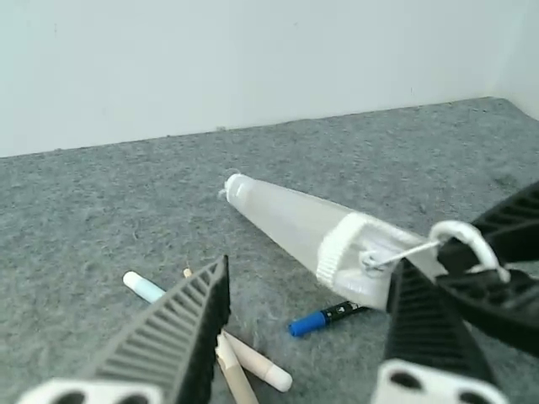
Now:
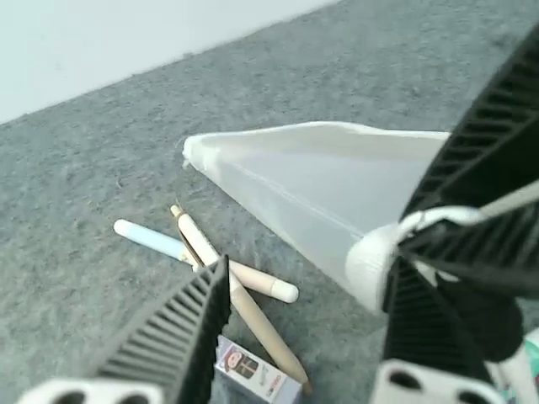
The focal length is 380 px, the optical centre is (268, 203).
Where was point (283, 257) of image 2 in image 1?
[281, 343]
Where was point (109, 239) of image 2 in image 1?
[115, 288]
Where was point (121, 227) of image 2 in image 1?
[130, 279]
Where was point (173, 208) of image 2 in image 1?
[186, 271]
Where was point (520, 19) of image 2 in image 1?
[521, 163]
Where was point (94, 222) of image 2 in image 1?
[104, 268]
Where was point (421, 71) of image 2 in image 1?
[428, 190]
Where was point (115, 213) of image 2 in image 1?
[126, 263]
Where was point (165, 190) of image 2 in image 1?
[178, 250]
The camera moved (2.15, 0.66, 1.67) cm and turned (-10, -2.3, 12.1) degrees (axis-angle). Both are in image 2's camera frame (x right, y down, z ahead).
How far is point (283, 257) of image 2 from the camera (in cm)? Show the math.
Same point in image 1: (281, 343)
Lens distortion: small
With the camera's turn undone = (281, 343) rotated by (10, 2.3, -12.1) degrees = (316, 265)
Parallax in x = 316 - 283 = 33 px
Pixels from centre = 316 - 268 = 48 px
Depth = (focal length × move right - pixels from centre × move ahead) / parallax = (380 × 2.15 - 48 × 1.67) / 33 = (817 - 80.16) / 33 = 736.84 / 33 = 22.3 cm
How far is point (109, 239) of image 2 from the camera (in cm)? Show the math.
Same point in image 1: (115, 288)
Lens distortion: small
With the camera's turn undone = (115, 288) rotated by (10, 2.3, -12.1) degrees = (150, 247)
Parallax in x = 150 - 109 = 41 px
Pixels from centre = 150 - 268 = -118 px
Depth = (focal length × move right - pixels from centre × move ahead) / parallax = (380 × 2.15 - (-118) × 1.67) / 41 = (817 - (-197.06)) / 41 = 1014.06 / 41 = 24.7 cm
